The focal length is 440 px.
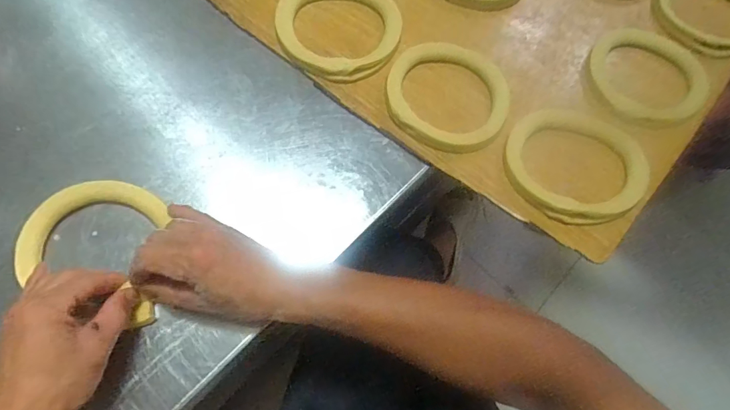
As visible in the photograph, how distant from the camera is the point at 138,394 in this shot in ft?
1.266

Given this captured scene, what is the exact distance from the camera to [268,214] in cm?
46.6

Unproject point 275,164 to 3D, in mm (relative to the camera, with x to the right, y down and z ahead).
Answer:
(-100, -45, 491)

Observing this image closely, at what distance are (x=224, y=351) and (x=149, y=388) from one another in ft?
0.227

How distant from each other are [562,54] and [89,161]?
0.609 m

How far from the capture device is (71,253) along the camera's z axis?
434 mm

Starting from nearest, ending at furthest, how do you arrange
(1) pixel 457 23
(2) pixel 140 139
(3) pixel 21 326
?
(3) pixel 21 326 → (2) pixel 140 139 → (1) pixel 457 23

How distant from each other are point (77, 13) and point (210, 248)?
0.424 metres

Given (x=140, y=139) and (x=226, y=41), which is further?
(x=226, y=41)

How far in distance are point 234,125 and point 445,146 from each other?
0.813 ft

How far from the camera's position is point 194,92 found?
0.521 meters

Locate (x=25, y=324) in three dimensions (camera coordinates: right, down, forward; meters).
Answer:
(-0.246, 0.087, 0.317)

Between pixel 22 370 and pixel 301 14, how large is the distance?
486 mm

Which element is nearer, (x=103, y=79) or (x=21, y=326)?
(x=21, y=326)

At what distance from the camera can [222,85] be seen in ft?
1.735

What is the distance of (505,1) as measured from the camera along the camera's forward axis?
0.609 meters

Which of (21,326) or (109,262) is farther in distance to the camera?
(109,262)

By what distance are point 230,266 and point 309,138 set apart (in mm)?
201

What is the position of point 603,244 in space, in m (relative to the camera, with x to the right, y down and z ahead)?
(0.261, 0.043, 0.477)

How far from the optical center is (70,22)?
21.84 inches

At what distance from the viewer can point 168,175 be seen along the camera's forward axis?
472 millimetres

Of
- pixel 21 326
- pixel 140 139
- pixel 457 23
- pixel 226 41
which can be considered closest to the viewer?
pixel 21 326

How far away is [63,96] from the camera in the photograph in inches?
19.98
